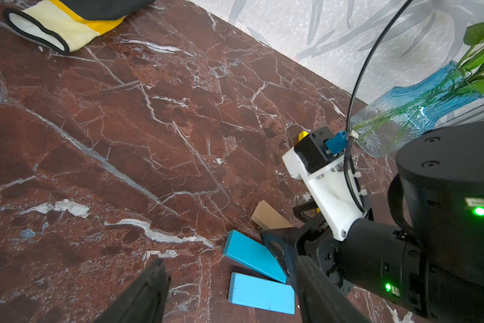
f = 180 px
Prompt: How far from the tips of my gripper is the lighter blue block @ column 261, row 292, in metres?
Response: 0.16 metres

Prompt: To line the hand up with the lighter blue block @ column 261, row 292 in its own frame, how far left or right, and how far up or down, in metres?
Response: 0.04 metres right, 0.14 metres down

